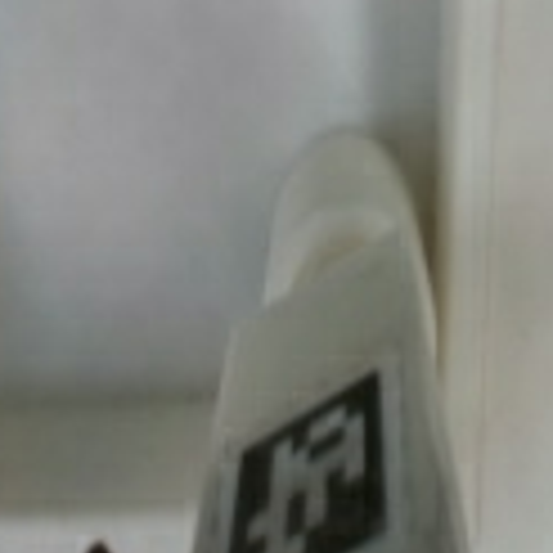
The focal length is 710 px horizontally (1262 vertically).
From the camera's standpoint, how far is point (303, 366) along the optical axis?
0.343ft

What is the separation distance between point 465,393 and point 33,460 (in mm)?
90

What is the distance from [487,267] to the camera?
12.7 centimetres

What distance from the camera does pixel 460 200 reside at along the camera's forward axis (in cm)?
12.4

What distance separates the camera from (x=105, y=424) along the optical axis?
0.536 feet

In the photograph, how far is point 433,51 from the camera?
145mm

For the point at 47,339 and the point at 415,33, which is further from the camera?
the point at 47,339

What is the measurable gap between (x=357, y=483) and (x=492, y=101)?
5.4 centimetres

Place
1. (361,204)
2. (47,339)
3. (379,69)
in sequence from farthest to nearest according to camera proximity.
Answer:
(47,339), (379,69), (361,204)

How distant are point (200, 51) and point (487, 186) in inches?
2.44

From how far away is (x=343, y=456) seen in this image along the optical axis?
0.292 feet

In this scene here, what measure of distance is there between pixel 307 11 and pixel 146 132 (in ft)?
0.122

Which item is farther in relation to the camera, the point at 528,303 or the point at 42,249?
the point at 42,249

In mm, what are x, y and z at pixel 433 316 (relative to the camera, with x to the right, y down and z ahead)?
(30, 4, 134)

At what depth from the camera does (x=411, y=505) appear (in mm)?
79

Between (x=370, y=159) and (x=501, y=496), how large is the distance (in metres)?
0.046

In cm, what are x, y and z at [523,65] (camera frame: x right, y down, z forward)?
(4.2, -2.0, 11.8)

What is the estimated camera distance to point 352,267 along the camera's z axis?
11.4cm

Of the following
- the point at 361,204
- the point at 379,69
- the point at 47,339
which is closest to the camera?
the point at 361,204

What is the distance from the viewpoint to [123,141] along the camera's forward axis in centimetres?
15.5

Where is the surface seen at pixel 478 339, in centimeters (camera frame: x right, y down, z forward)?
(3.8, 0.7, 13.0)
